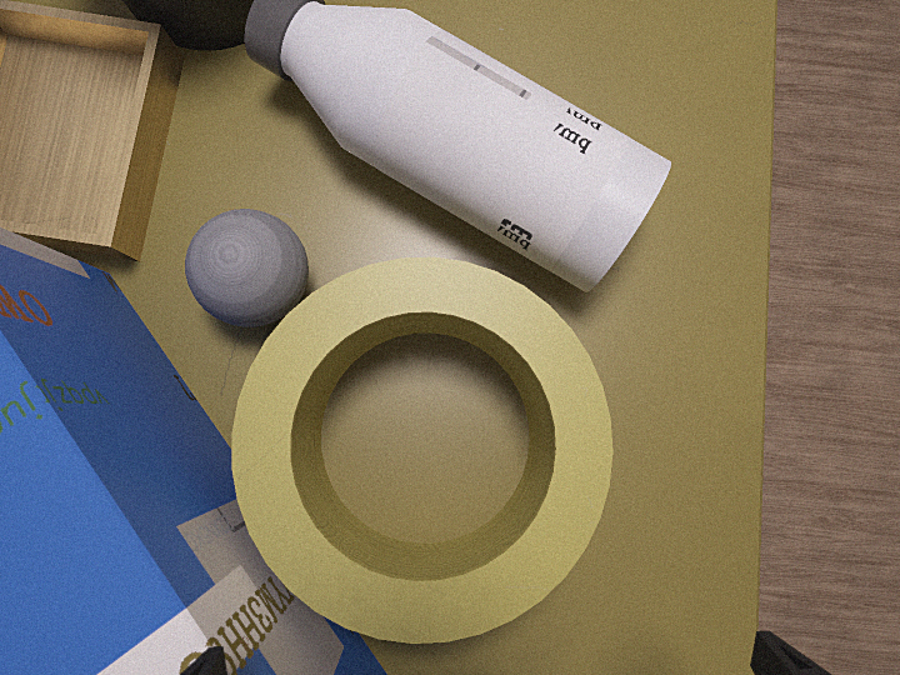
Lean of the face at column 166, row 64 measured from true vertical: 0 degrees
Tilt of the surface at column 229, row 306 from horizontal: 53 degrees
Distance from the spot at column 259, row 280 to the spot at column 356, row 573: 0.092 m
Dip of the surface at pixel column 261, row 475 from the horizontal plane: 0 degrees
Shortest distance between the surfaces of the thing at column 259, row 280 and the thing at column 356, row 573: 0.009 m
